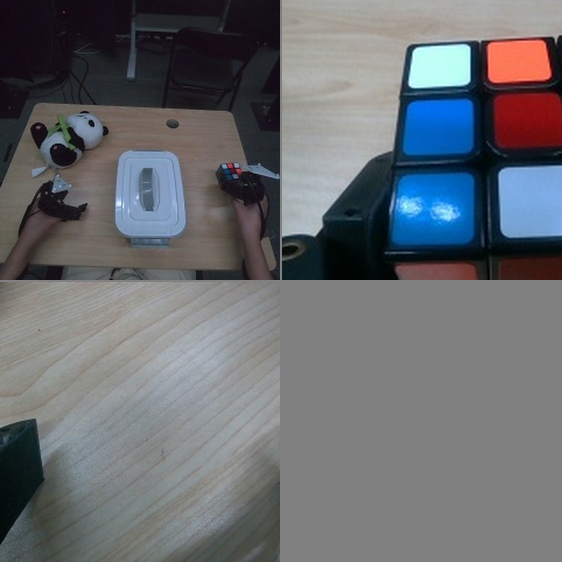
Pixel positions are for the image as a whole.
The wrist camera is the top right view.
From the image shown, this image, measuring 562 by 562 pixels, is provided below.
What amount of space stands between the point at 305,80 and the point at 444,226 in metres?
0.218

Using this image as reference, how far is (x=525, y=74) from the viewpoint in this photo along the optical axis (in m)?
0.077

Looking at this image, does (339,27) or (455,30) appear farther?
(339,27)

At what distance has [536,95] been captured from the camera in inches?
2.88

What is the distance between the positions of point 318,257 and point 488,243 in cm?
2.8

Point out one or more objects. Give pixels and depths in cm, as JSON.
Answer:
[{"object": "colour cube", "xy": [534, 155], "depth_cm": 6.7}]

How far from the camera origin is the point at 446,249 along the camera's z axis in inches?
2.45

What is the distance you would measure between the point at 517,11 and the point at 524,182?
0.751 feet

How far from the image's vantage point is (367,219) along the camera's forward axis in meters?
0.067

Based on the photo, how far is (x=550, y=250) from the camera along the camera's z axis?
2.31 inches

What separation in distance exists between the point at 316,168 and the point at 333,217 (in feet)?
0.491

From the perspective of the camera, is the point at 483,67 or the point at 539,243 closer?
the point at 539,243

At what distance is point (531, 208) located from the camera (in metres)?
0.062

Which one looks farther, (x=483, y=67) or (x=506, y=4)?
(x=506, y=4)

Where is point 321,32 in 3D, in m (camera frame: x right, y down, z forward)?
(-0.070, -0.076, 0.293)

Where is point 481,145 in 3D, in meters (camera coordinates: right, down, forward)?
(0.011, 0.001, 0.071)

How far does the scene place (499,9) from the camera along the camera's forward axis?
0.888 ft

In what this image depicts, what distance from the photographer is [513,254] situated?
0.060 meters
